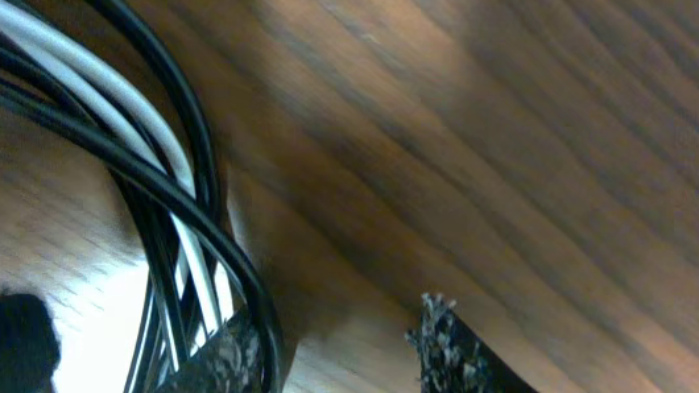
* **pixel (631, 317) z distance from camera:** 0.101m
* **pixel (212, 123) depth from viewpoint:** 0.085m
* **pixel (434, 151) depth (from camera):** 0.089m
